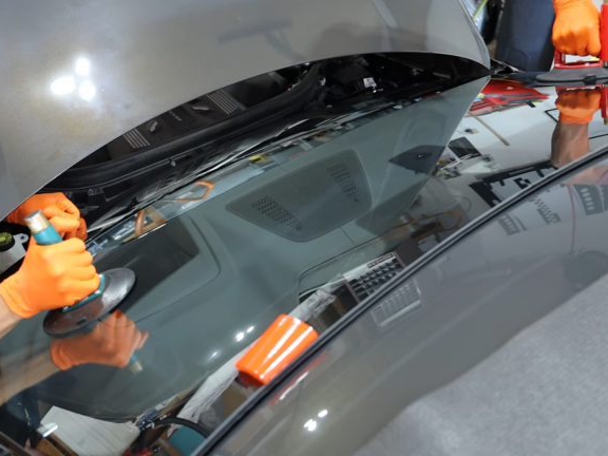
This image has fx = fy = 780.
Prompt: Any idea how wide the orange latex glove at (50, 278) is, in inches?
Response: 4.3

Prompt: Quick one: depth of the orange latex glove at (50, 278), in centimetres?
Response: 111.8

